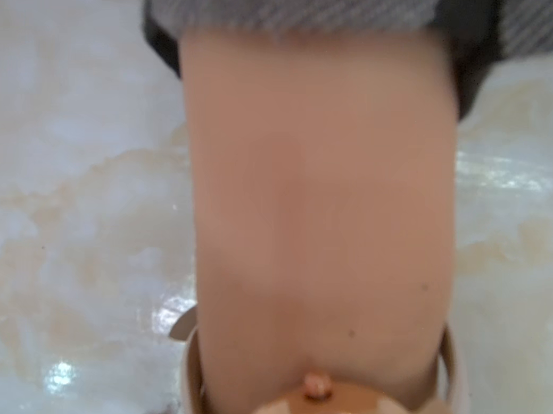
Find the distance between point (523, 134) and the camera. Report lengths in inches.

Roughly 3.5 in

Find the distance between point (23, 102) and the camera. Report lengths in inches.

Roughly 3.8 in

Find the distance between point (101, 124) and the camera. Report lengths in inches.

Roughly 3.8 in

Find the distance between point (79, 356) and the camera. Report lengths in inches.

Roughly 4.2 in

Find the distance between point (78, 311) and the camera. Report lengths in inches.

Roughly 4.1 in

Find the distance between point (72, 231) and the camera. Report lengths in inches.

Roughly 4.0 in

